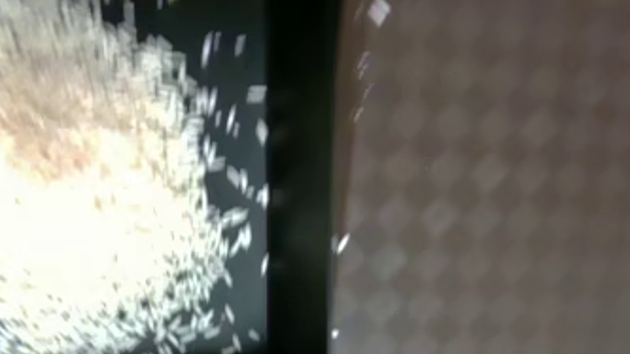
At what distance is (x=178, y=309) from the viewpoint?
21.2cm

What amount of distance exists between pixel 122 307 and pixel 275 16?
0.112 metres

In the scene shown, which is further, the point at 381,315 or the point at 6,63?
the point at 381,315

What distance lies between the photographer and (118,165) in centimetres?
19.9

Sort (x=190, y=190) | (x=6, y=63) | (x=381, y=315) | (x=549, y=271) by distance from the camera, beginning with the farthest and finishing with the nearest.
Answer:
(x=549, y=271) > (x=381, y=315) > (x=190, y=190) > (x=6, y=63)

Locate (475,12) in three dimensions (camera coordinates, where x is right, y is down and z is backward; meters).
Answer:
(0.056, -0.058, -0.235)

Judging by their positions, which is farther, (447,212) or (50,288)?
(447,212)

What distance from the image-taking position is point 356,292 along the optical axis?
0.766 feet

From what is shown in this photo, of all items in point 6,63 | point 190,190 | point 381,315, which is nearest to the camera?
point 6,63

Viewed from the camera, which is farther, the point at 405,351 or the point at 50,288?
the point at 405,351

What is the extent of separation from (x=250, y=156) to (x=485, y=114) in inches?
3.52

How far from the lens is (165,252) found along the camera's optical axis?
0.208 metres

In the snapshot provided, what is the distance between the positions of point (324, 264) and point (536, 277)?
9.4cm

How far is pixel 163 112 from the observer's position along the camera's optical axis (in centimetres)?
20.2

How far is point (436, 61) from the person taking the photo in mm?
232

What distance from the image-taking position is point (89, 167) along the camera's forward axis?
196mm

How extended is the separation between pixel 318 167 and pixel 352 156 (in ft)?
0.065

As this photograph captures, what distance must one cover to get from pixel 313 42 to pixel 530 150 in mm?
98

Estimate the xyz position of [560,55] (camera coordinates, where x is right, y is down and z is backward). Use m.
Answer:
(0.089, -0.044, -0.248)

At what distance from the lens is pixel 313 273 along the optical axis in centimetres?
21.8

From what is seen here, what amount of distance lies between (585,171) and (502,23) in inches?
2.66

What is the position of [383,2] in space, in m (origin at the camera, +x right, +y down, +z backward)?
(0.022, -0.059, -0.223)

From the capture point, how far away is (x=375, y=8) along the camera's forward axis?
0.222m
